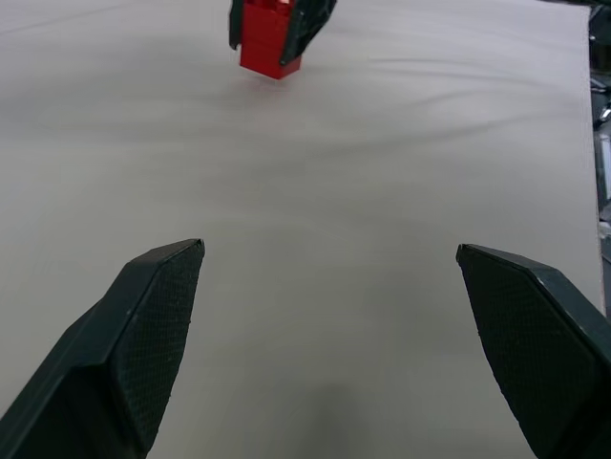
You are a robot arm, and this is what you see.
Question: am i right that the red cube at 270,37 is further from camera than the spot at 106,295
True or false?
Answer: True.

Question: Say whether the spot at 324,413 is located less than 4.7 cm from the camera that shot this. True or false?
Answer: False.

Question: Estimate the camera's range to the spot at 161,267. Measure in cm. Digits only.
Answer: 7.4

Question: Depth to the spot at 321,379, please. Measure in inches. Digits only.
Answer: 4.3

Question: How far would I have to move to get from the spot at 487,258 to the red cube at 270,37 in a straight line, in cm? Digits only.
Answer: 21.5

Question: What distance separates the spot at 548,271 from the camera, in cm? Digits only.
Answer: 7.3

